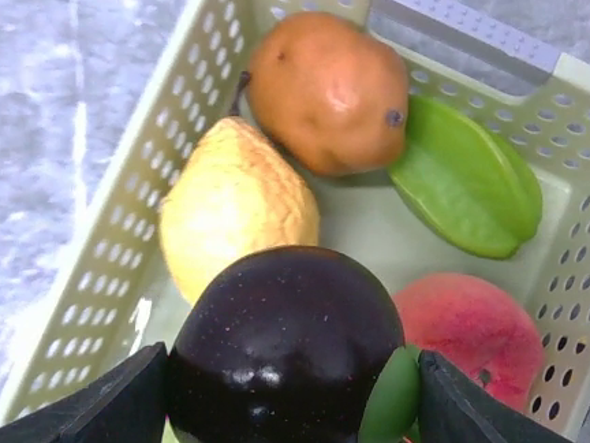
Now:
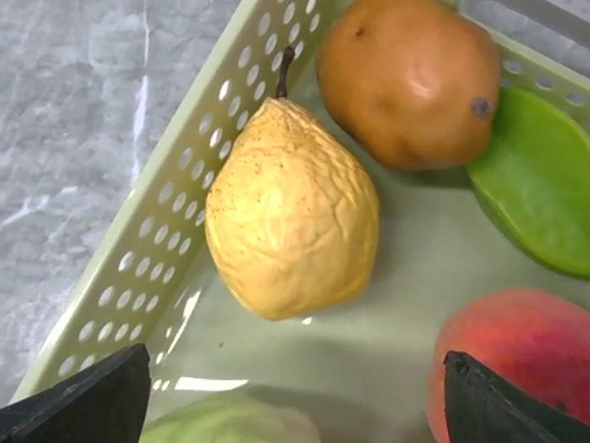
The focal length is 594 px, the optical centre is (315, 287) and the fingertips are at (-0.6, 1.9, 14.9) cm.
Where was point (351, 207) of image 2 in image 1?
[298, 221]
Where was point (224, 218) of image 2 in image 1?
[181, 231]
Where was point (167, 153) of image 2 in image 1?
[116, 176]
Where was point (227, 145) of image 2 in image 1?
[169, 165]
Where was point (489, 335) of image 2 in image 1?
[418, 316]
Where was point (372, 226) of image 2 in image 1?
[311, 229]
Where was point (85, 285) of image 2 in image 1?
[51, 305]
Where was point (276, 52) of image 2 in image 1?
[206, 76]
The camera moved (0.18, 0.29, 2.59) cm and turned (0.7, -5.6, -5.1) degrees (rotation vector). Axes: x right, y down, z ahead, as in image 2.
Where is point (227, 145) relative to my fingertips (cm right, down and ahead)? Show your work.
In image 1: (169, 165)
Lens distortion: small
With the camera's turn undone = (169, 165) rotated by (-0.7, 5.6, 5.1) degrees = (240, 165)
Shift in y = 165 - 145 = 20 px
Pixels from centre = 165 - 287 = -122 px
Depth = (focal length * move down - pixels from centre * move ahead) / shift = (594 * 0.29 - (-122) * 2.59) / 20 = (172.26 - (-315.98)) / 20 = 488.24 / 20 = 24.4 cm
Right of the camera = (x - centre x) * depth / focal length = (227 - 315) * 24.4 / 594 = -3.6 cm
Down from the camera = (y - centre y) * depth / focal length = (145 - 287) * 24.4 / 594 = -5.8 cm
From the fingertips = (right, down, depth) - fingertips = (-3.6, -5.8, 24.4) - (-0.6, 1.9, 14.9) = (-3.0, -7.7, 9.5) cm
Between the fingers? no
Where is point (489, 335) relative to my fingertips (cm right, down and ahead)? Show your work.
In image 1: (418, 316)
Lens distortion: small, but the point shifts too little to triangulate reliably
Depth: about 21.6 cm
Right of the camera = (x - centre x) * depth / focal length = (489 - 315) * 21.6 / 594 = 6.3 cm
Down from the camera = (y - centre y) * depth / focal length = (335 - 287) * 21.6 / 594 = 1.7 cm
From the fingertips = (right, down, depth) - fingertips = (6.3, 1.7, 21.6) - (-0.6, 1.9, 14.9) = (6.9, -0.2, 6.7) cm
Between the fingers? no
